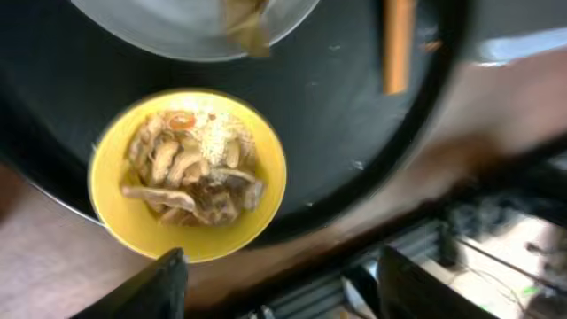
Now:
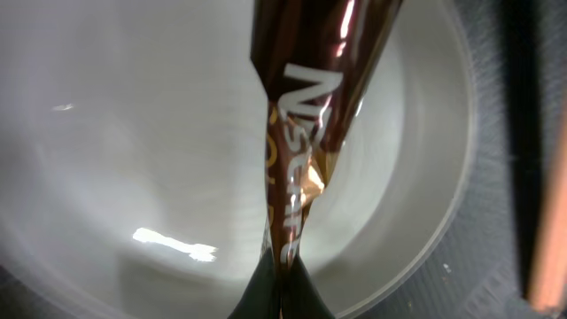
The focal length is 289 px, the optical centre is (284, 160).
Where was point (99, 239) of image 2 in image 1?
out of view
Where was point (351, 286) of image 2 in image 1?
[276, 27]
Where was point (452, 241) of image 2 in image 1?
[341, 26]
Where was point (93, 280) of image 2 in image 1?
out of view
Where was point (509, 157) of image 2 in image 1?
out of view
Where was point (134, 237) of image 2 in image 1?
out of view
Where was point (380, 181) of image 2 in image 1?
out of view
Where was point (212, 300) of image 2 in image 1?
[168, 32]
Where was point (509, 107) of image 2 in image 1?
out of view
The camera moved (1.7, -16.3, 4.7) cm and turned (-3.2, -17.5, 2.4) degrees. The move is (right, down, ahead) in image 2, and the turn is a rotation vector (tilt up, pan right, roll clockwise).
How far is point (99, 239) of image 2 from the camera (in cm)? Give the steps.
Same point in image 1: out of view, so can't triangulate
Estimated depth: about 13.3 cm
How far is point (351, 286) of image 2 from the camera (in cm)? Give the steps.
Same point in image 1: (276, 27)
Lens distortion: small
With the camera's turn undone = (276, 27) rotated by (3.2, 17.5, -2.4) degrees = (361, 0)
Parallax in y = 0 - 286 = -286 px
Pixels from centre = 0 - 160 = -160 px
Depth = (focal length * move down - pixels from centre * move ahead) / parallax = (289 * (-16.3) - (-160) * 4.7) / (-286) = (-4710.7 - (-752)) / (-286) = -3958.7 / (-286) = 13.8 cm
